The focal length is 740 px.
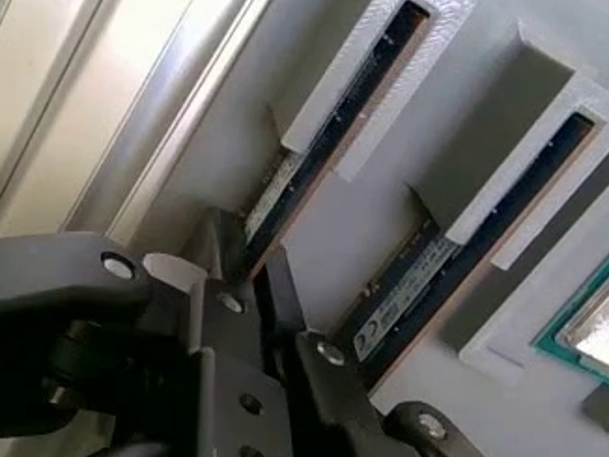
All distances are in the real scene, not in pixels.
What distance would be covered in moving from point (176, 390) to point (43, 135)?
0.254 ft

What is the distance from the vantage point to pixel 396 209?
0.530ft

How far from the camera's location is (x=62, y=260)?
10.0 cm

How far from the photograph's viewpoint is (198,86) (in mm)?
151

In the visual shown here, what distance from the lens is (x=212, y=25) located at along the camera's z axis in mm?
147

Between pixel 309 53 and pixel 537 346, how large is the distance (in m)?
0.08

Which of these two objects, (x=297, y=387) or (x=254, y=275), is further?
(x=254, y=275)

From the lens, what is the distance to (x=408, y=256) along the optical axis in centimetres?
16.3

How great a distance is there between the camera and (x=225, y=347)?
0.11 meters

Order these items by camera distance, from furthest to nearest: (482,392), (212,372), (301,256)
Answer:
(482,392)
(301,256)
(212,372)

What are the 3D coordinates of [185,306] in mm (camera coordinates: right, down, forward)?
(-19, 13, 118)

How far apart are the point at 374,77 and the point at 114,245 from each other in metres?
0.05

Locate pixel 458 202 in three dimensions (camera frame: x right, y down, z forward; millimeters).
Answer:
(28, -5, 142)

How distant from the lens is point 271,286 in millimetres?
137

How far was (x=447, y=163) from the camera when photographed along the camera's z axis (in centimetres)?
15.4

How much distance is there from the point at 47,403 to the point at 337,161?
0.210 feet

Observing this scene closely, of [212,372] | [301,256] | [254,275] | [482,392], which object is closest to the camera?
[212,372]

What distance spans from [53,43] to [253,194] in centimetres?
5.1

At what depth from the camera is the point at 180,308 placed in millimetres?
118

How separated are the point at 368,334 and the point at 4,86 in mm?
92

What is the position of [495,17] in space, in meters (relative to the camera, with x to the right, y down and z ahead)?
(0.035, -0.039, 0.146)

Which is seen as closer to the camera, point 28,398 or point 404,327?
point 28,398
